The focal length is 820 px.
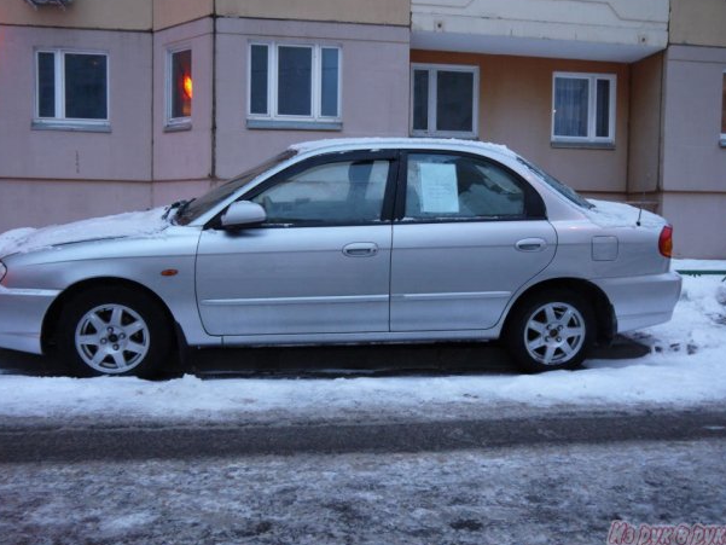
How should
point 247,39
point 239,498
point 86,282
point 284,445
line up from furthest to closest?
point 247,39 → point 86,282 → point 284,445 → point 239,498

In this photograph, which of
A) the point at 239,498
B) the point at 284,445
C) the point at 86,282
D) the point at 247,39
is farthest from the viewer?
the point at 247,39

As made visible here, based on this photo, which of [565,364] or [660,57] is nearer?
[565,364]

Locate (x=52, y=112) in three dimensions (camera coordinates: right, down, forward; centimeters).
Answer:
(-465, -239, 1217)

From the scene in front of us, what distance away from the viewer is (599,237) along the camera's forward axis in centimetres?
612

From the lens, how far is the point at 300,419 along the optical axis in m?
5.05

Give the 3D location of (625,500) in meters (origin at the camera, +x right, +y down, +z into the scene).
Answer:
(1.25, 1.09, 3.90)

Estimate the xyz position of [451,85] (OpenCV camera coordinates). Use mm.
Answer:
(1428, -3033, 13239)

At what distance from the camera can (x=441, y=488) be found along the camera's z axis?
4.00m

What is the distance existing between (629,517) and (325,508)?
4.52 feet

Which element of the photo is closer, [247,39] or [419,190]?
[419,190]

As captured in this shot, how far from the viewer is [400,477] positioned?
4.14 metres

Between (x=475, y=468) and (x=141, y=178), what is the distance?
913 centimetres

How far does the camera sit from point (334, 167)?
6080 millimetres

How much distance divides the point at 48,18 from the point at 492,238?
8836 millimetres

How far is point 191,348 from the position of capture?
20.1 ft

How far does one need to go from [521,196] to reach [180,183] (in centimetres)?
684

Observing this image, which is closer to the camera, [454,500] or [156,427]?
[454,500]

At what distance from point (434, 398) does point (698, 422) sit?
167 cm

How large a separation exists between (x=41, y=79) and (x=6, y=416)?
8.50 m

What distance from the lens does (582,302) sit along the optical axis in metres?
6.17

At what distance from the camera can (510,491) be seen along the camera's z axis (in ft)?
13.1

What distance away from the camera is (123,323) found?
573 cm
